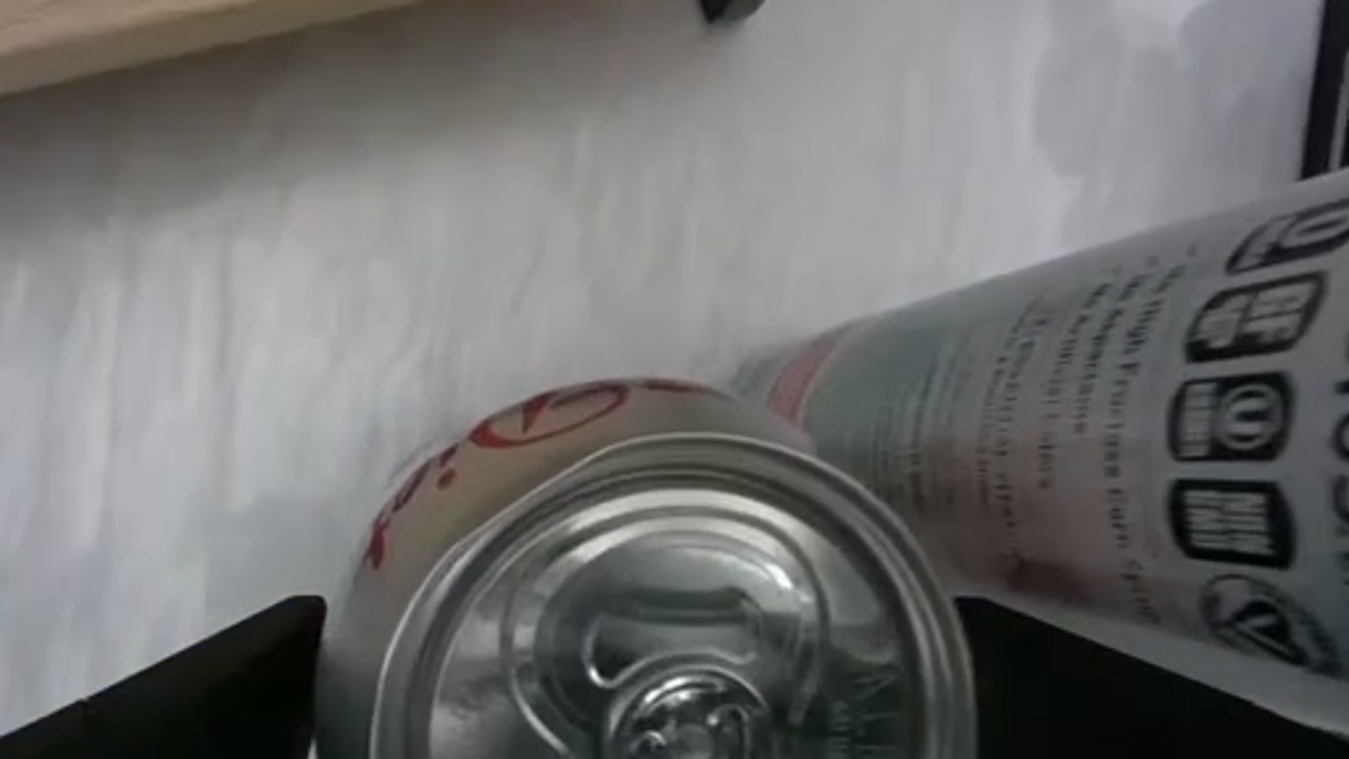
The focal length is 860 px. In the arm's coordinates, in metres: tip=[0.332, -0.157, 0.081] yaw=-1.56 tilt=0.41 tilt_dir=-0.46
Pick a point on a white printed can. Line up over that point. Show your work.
White printed can: pixel (1126, 343)
Spot straight below the gripper: (629, 631)
Gap right in the image ≈ 0.044 m
Gap up in the image ≈ 0.033 m
Image right, in the arm's axes = (cos(yaw), sin(yaw)) = (cos(-1.56), sin(-1.56)) = (0.011, -1.000)
Image up, in the arm's axes = (-sin(yaw), cos(yaw)) = (1.000, 0.011)
Move = gap right × image right + gap up × image up = 0.044 × (0.011, -1.000) + 0.033 × (1.000, 0.011) = (0.033, -0.044) m
New position = tip + move = (0.332, -0.157) + (0.033, -0.044) = (0.365, -0.201) m
Distance to move = √(0.033² + (-0.044)²) = 0.055 m
Lined up before moving (within 0.02 m)? 0.055 ≥ 0.02, so no
